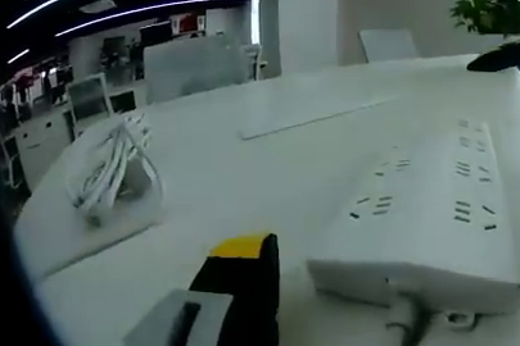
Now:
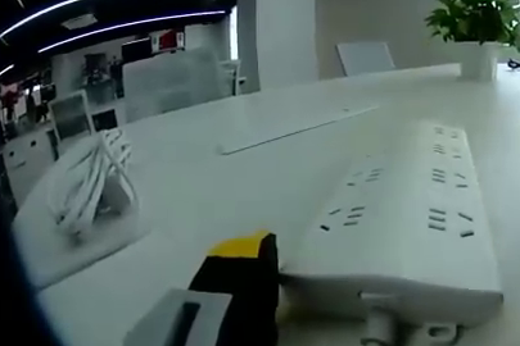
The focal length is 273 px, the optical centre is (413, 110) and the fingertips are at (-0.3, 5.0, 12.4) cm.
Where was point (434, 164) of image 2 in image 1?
[459, 157]
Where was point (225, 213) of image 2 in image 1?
[248, 200]
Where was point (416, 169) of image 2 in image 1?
[442, 161]
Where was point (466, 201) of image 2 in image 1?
[490, 195]
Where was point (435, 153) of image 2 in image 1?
[460, 146]
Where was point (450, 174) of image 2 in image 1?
[474, 168]
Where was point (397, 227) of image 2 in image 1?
[424, 218]
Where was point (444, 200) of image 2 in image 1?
[469, 193]
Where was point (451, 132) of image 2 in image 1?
[475, 126]
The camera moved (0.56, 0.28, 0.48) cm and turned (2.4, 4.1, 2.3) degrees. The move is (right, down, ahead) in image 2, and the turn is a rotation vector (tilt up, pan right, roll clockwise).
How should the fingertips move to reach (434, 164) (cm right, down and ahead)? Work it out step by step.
Same point in image 1: (459, 157)
Lens distortion: small
With the camera's turn undone = (459, 157) rotated by (-2.4, -4.1, -2.3) degrees = (441, 167)
Shift in x = 441 - 434 = 7 px, too small to triangulate
Depth by eye ≈ 17.2 cm
Right of the camera = (x - centre x) × depth / focal length = (434 - 413) × 17.2 / 273 = 1.3 cm
Down from the camera = (y - centre y) × depth / focal length = (164 - 110) × 17.2 / 273 = 3.4 cm
From the fingertips = (right, down, depth) - fingertips = (1.3, 3.4, 17.2) - (-0.3, 5.0, 12.4) = (1.6, -1.6, 4.8) cm
Between the fingers? no
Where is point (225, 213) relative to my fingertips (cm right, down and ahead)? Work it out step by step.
Same point in image 1: (248, 200)
Lens distortion: too large to triangulate
Depth by eye ≈ 15.4 cm
Right of the camera ≈ -13.8 cm
Down from the camera ≈ 7.6 cm
From the fingertips = (right, down, depth) - fingertips = (-13.8, 7.6, 15.4) - (-0.3, 5.0, 12.4) = (-13.5, 2.6, 3.0) cm
Between the fingers? no
